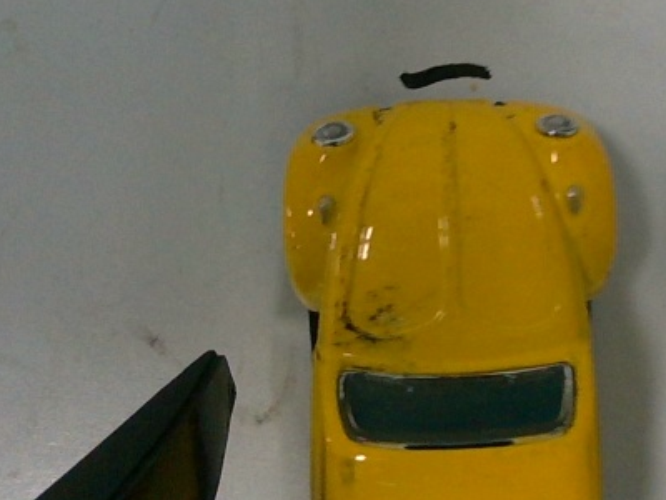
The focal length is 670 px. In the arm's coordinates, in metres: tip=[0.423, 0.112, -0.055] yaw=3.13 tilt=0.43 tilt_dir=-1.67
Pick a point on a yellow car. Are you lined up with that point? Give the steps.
Yellow car: at (452, 224)
Spot straight below the gripper: (468, 356)
Gap right in the picture ≈ -0.004 m
Gap up in the picture ≈ 0.022 m
Picture right, in the arm's axes = (cos(yaw), sin(yaw)) = (cos(3.13), sin(3.13)) = (-1.000, 0.012)
Picture up, in the arm's axes = (-sin(yaw), cos(yaw)) = (-0.012, -1.000)
Move = gap right · picture right + gap up · picture up = -0.004 · (-1.000, 0.012) + 0.022 · (-0.012, -1.000) = (0.004, -0.022) m
New position = tip + move = (0.423, 0.112) + (0.004, -0.022) = (0.427, 0.090) m
Length of the move = √(0.004² + (-0.022)²) = 0.022 m
Lined up (within 0.02 m)? 0.022 ≥ 0.02, so no
